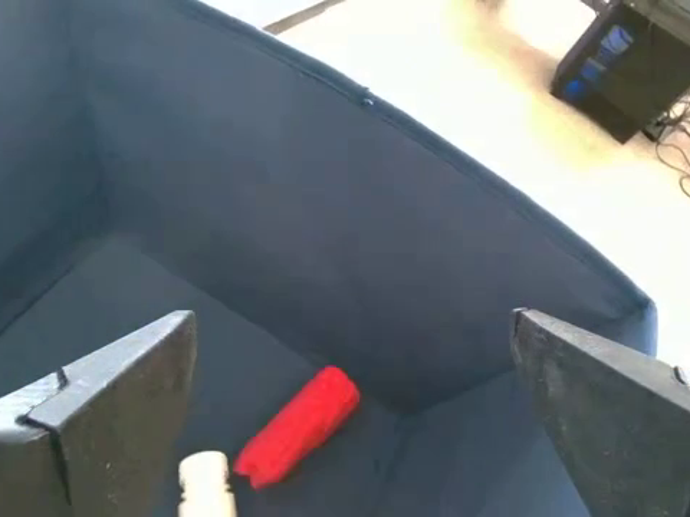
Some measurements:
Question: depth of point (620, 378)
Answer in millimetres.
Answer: 76 millimetres.

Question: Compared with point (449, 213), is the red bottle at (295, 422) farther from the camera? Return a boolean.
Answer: True

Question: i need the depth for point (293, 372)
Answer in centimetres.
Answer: 41.7 centimetres.

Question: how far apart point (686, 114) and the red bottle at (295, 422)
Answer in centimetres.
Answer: 289.7 centimetres.

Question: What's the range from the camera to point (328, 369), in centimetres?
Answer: 40.5 centimetres.

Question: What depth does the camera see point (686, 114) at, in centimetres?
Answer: 246.8 centimetres.

